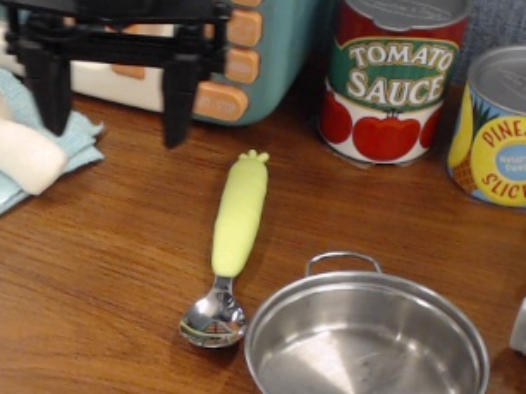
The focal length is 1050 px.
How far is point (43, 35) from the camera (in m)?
0.463
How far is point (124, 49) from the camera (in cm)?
46.5
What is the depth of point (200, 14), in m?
0.445
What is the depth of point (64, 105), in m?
0.497
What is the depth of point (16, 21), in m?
0.467
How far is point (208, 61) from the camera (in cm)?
46.2
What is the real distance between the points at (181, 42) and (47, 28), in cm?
6.1
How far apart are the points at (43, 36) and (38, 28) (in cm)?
0.5
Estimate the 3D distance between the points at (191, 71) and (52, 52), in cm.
6.3
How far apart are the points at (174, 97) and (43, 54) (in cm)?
6.1
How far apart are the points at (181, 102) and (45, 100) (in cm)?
6.4
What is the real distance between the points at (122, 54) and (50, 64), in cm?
3.3
